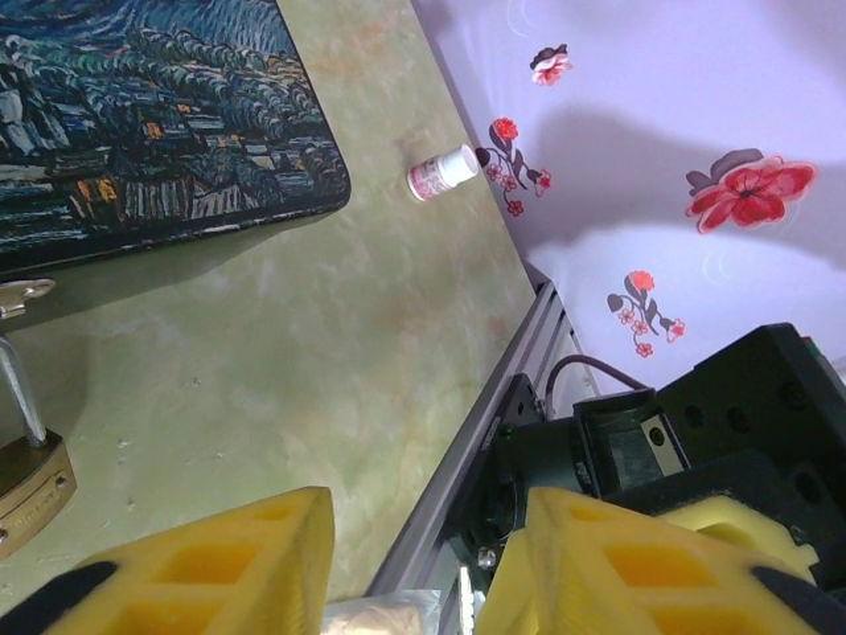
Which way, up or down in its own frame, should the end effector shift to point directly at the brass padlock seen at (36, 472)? Down
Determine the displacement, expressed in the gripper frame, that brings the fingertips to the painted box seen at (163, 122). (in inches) Left by 2.7 in / up by 2.0 in / forward by 2.6 in
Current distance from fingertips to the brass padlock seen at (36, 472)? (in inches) 4.4 in
